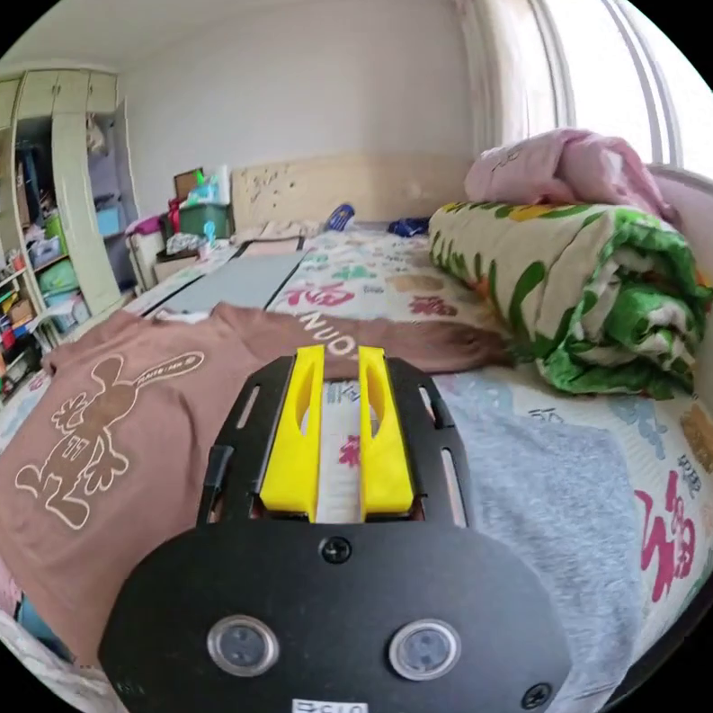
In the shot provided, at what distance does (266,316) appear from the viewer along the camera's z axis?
739mm

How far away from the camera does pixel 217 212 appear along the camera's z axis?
2.221 m

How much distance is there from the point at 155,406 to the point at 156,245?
2955mm

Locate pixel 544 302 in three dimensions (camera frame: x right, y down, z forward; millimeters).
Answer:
(393, -109, 443)

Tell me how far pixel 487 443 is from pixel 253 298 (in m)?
0.914

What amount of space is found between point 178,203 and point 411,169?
2516 mm

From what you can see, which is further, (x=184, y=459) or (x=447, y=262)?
(x=447, y=262)

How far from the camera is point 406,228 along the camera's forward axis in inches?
79.91

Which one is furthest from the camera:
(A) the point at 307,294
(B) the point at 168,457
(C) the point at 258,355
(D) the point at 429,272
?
(D) the point at 429,272

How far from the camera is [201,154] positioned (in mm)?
2035

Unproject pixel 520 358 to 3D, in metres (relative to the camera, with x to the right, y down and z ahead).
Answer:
(0.432, 0.005, 0.596)

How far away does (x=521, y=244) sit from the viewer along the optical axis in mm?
531

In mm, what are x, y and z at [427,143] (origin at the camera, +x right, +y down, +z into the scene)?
(797, -2228, 2073)

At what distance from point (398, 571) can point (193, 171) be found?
140.73 inches

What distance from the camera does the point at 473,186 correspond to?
1126 mm

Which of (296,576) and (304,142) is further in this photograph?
(304,142)

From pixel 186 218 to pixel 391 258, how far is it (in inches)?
88.25

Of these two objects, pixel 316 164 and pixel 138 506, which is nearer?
pixel 138 506

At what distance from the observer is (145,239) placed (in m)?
2.060

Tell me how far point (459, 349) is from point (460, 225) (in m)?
0.639

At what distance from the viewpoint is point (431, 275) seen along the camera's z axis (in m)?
1.132

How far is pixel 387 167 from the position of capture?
2.223 metres

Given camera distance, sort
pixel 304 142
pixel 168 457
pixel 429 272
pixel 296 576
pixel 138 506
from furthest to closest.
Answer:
pixel 304 142
pixel 429 272
pixel 168 457
pixel 138 506
pixel 296 576
